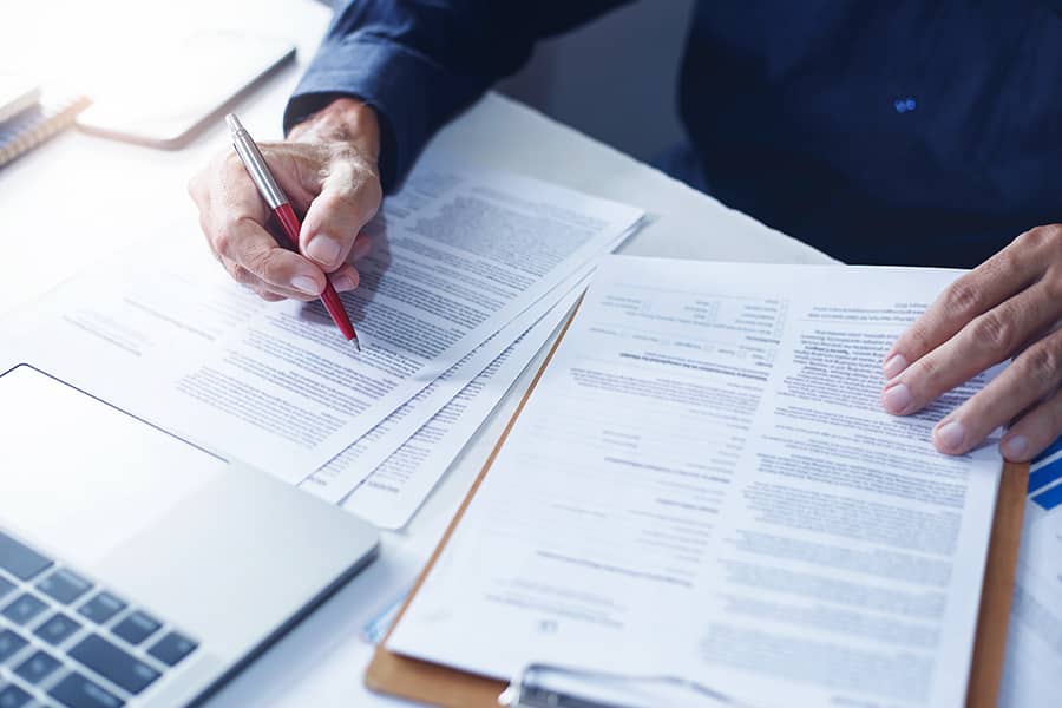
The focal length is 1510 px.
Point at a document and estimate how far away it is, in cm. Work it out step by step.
Position in the image: (299, 348)
Edge pixels: (91, 386), (638, 216)
Size in pixels = √((638 − 91)² + (386 − 216)²) = 573 px
Actual size ≈ 26.6 cm
Depth = focal length × actual size / size in pixels = 1510 × 26.6 / 573 = 70.1 cm
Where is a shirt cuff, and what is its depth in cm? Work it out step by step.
Position in the image: (386, 91)
Edge pixels: (306, 72), (452, 115)
Size in pixels = √((452 − 306)² + (115 − 72)²) = 152 px
Actual size ≈ 8.2 cm
Depth = focal length × actual size / size in pixels = 1510 × 8.2 / 152 = 81.5 cm
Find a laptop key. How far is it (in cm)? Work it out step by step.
Position in the image: (113, 663)
Edge pixels: (77, 644), (151, 683)
Size in pixels = √((151 − 77)² + (683 − 644)²) = 84 px
Actual size ≈ 3.0 cm
Depth = focal length × actual size / size in pixels = 1510 × 3.0 / 84 = 53.9 cm
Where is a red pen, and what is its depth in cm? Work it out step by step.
Position in the image: (284, 215)
Edge pixels: (228, 116), (360, 349)
Size in pixels = √((360 − 228)² + (349 − 116)²) = 268 px
Actual size ≈ 12.5 cm
Depth = focal length × actual size / size in pixels = 1510 × 12.5 / 268 = 70.4 cm
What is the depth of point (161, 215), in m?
0.782
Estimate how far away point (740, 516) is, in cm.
59.5
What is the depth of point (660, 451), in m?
0.623
